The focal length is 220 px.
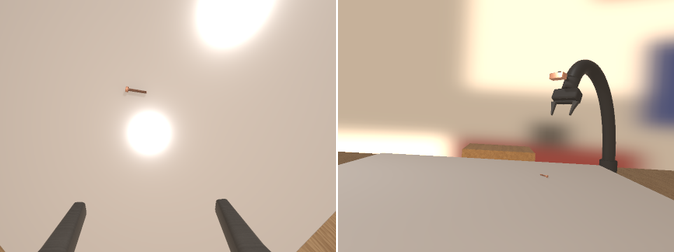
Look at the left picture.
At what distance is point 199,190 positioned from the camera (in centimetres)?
36.4

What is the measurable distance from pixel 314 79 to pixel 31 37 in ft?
1.631

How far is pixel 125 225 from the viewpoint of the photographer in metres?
0.350

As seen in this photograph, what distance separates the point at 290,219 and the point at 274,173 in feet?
0.239

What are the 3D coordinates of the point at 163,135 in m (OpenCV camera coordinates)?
(-0.007, 0.016, 0.370)

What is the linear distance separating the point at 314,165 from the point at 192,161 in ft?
0.638

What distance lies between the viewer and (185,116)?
1.234 feet

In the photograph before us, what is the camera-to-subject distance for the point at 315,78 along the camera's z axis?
397 millimetres

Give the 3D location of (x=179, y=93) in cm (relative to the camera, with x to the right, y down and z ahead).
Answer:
(1.9, -5.5, 38.0)

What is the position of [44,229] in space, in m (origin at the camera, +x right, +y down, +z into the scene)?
(-0.201, 0.168, 0.341)

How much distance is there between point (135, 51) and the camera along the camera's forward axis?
0.383 m

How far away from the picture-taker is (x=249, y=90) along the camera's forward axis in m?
0.388

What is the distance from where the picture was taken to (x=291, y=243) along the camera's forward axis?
364mm

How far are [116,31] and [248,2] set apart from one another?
9.37 inches

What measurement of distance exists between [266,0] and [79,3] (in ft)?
1.094

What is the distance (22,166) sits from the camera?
35.0 centimetres

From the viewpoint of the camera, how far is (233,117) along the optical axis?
381 millimetres
